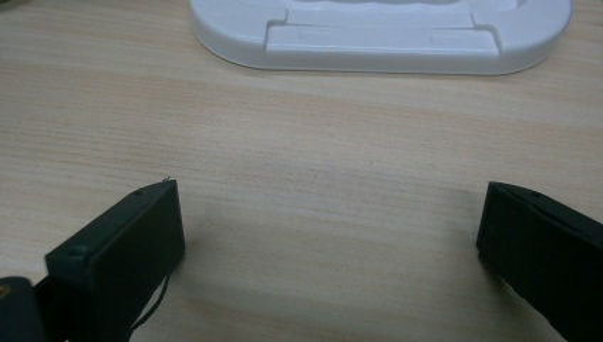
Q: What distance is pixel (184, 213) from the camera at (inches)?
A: 4.0 inches.
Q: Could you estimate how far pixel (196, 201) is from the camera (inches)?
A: 4.1 inches.
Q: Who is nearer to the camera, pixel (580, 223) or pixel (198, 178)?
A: Pixel (580, 223).
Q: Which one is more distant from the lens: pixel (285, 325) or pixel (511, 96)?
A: Pixel (511, 96).
